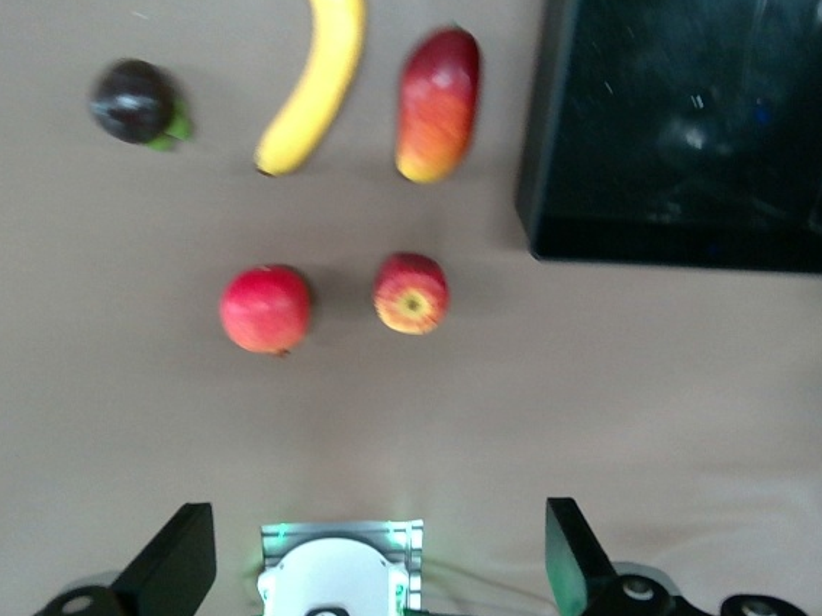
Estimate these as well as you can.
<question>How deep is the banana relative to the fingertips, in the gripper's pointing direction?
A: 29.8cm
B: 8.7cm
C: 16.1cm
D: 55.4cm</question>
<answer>A: 29.8cm</answer>
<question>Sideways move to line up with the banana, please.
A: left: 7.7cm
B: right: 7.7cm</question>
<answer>A: left: 7.7cm</answer>
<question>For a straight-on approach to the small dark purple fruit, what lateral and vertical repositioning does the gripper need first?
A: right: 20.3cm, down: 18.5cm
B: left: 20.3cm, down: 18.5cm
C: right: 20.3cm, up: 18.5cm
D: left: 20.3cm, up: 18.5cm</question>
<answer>D: left: 20.3cm, up: 18.5cm</answer>
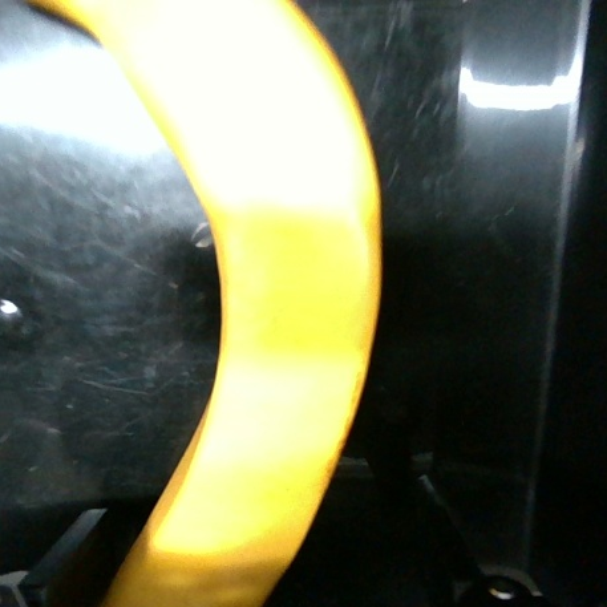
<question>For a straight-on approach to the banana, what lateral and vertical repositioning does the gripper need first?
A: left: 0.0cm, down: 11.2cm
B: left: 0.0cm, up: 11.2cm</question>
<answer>B: left: 0.0cm, up: 11.2cm</answer>
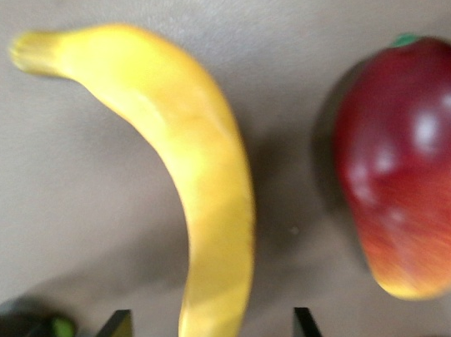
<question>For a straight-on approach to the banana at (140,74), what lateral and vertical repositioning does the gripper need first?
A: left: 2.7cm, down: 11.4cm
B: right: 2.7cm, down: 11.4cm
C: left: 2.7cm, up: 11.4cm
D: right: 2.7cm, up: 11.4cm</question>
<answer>C: left: 2.7cm, up: 11.4cm</answer>
